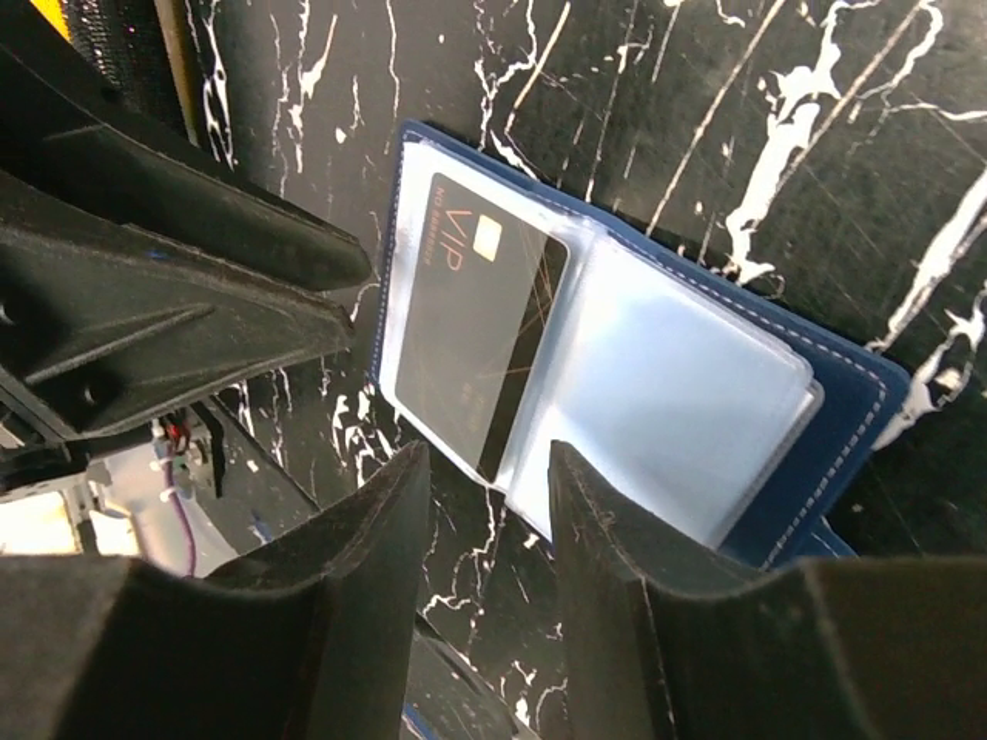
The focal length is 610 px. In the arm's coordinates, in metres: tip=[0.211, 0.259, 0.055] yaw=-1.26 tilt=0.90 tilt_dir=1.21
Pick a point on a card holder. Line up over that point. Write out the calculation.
Card holder: at (540, 324)
Spot straight below the gripper: (568, 418)
Error right in the image ≈ -0.010 m
Error up in the image ≈ 0.025 m
Image right, in the arm's axes = (cos(yaw), sin(yaw)) = (cos(-1.26), sin(-1.26)) = (0.306, -0.952)
Image up, in the arm's axes = (-sin(yaw), cos(yaw)) = (0.952, 0.306)
Move = error right · image right + error up · image up = -0.010 · (0.306, -0.952) + 0.025 · (0.952, 0.306) = (0.021, 0.017) m
Target = tip + move = (0.211, 0.259) + (0.021, 0.017) = (0.232, 0.276) m
Distance to move = √(0.021² + 0.017²) = 0.027 m
Lined up already (within 0.02 m)? 0.027 ≥ 0.02, so no
